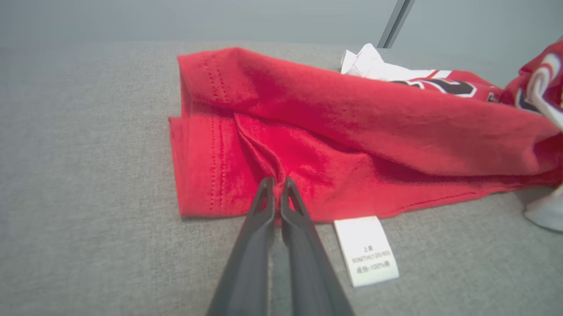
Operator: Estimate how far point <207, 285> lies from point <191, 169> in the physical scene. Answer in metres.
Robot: 0.053
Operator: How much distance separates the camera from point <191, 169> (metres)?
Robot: 0.108
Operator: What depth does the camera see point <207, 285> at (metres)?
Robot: 0.089
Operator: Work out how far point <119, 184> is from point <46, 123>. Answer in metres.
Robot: 0.079
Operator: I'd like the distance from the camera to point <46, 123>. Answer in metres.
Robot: 0.134
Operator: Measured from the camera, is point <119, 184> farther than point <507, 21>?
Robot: nope
